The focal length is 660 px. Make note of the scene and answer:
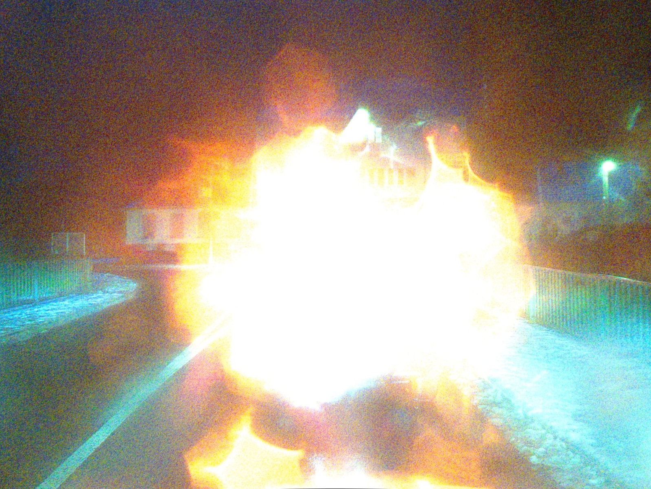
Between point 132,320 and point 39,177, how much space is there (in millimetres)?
58529

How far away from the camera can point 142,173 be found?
224ft

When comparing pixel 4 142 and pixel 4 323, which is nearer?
pixel 4 323

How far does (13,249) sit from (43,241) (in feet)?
7.28

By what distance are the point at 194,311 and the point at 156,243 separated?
128 ft

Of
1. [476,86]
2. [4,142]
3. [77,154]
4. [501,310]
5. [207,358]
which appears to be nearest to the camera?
[207,358]

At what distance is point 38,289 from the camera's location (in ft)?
47.2

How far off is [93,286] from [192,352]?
11.5m

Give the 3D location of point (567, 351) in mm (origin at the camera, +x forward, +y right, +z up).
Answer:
(8036, 2969, -1253)

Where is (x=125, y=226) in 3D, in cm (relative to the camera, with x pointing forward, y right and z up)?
(6312, -1921, 163)

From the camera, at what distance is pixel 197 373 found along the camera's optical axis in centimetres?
743

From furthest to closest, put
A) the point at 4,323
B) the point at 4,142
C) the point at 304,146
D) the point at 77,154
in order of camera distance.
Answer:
the point at 77,154 → the point at 4,142 → the point at 304,146 → the point at 4,323

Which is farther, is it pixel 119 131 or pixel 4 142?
pixel 119 131

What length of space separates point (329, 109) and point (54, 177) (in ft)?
100

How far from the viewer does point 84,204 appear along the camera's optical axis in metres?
64.3

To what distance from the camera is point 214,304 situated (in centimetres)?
1508

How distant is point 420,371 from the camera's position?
5.63m

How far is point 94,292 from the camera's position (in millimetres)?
16988

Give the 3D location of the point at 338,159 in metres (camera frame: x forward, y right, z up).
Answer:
(50.55, 0.99, 6.21)

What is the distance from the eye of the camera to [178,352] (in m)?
8.49

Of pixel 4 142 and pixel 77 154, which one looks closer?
pixel 4 142

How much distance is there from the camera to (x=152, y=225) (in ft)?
170

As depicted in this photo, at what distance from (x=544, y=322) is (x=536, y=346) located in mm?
2472
